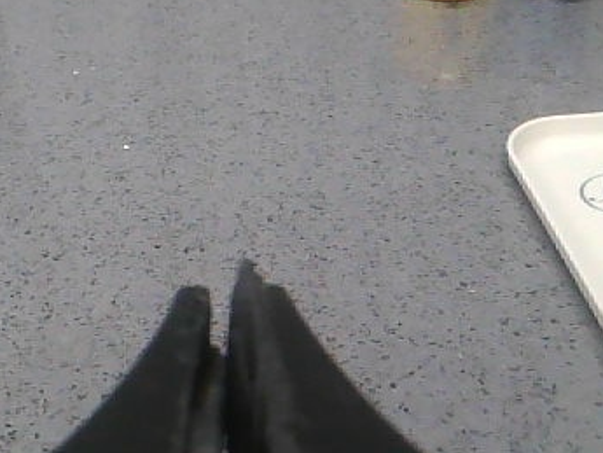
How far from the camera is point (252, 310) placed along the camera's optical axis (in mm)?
116

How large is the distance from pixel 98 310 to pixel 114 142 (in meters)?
0.135

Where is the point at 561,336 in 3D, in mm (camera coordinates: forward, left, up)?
(349, -101, -42)

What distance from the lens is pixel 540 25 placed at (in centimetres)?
58.7

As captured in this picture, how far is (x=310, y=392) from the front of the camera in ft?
0.299

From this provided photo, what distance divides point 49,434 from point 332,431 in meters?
0.249

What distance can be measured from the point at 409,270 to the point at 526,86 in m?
0.191

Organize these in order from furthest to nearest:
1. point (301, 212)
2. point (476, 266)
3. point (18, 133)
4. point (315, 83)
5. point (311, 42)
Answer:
1. point (311, 42)
2. point (315, 83)
3. point (18, 133)
4. point (301, 212)
5. point (476, 266)

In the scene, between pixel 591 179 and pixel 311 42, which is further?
pixel 311 42

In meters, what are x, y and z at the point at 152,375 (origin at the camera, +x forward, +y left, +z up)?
(0.096, 0.017, -0.016)

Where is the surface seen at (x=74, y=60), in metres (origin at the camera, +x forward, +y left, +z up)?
(0.550, 0.150, 0.109)

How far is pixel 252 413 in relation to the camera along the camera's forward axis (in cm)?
9.7

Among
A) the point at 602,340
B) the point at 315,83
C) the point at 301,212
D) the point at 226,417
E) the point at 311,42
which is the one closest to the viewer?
the point at 226,417

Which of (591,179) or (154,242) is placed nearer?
(154,242)

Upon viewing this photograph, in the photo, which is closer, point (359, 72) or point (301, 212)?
point (301, 212)

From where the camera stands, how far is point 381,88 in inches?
20.33

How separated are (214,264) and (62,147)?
13.7 centimetres

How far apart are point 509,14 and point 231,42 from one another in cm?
19.5

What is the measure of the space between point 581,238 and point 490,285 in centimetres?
5.4

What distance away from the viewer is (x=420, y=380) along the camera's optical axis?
33.0cm

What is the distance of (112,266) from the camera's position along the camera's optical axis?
1.249 feet

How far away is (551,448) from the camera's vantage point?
30.7 cm

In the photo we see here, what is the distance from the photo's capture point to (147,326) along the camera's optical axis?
1.152ft
